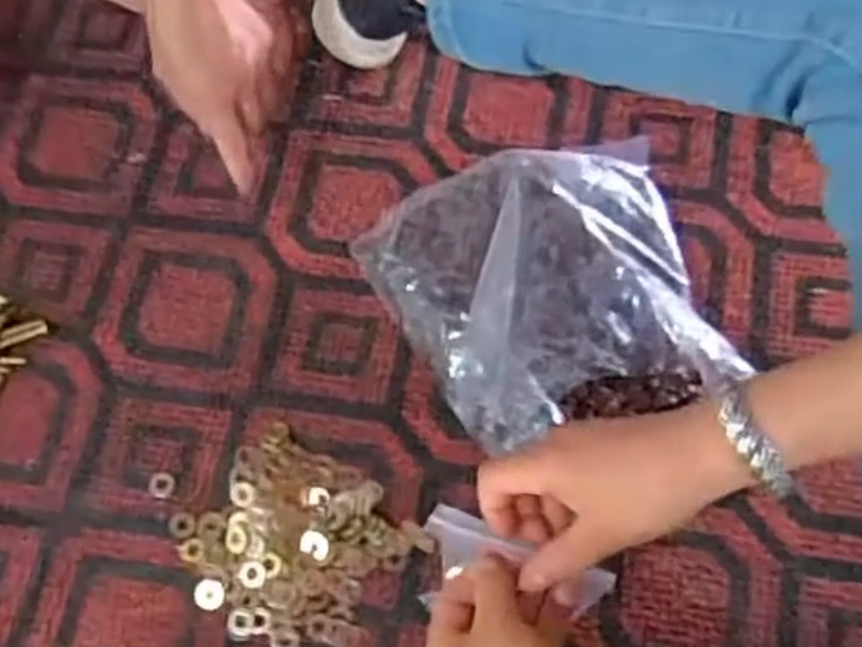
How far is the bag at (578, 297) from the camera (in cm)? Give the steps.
Opposite edges: (362, 277), (645, 142)
Physical size ≈ 21.0 cm
Size in the image = √((645 − 362)² + (277 − 142)²) = 314 px
Focal length ≈ 890 px
Depth = focal length × physical size / size in the image = 890 × 21.0 / 314 = 59.5 cm
